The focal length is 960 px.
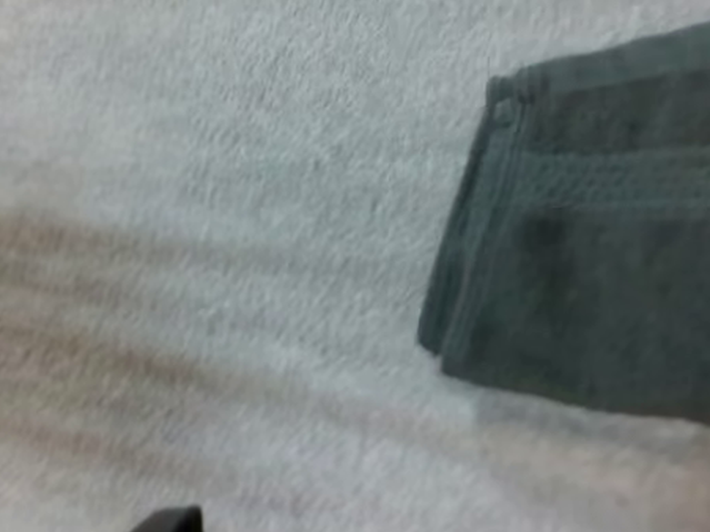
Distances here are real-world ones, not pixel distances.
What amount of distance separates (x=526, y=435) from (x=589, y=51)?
0.165m

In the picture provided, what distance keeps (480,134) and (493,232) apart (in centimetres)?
4.6

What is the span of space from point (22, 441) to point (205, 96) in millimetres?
202

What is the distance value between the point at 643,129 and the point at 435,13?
11.8 cm

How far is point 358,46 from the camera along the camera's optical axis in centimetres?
46.6

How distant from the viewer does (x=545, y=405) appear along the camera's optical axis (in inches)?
14.99

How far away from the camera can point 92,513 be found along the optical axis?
1.552ft

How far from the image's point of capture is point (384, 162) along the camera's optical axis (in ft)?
1.454

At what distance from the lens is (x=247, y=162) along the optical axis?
0.481 metres

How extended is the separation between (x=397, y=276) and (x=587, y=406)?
104mm

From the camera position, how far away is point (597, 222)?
1.271ft

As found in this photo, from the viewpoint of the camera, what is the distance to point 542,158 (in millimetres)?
406

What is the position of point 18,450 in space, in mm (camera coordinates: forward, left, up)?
(505, 174, -96)

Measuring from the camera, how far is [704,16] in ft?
1.272

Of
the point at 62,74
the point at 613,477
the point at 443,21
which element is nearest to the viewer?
the point at 613,477

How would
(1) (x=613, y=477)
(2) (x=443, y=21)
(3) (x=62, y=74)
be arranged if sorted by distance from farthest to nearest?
(3) (x=62, y=74)
(2) (x=443, y=21)
(1) (x=613, y=477)

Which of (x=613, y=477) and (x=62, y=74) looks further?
(x=62, y=74)

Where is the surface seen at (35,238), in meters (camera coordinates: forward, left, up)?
(0.536, 0.174, 0.015)

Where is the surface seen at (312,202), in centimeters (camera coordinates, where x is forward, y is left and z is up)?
(45.7, 2.0, 3.0)

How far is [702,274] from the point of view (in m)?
0.362

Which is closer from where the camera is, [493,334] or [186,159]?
[493,334]

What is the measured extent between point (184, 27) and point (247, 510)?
0.257 meters
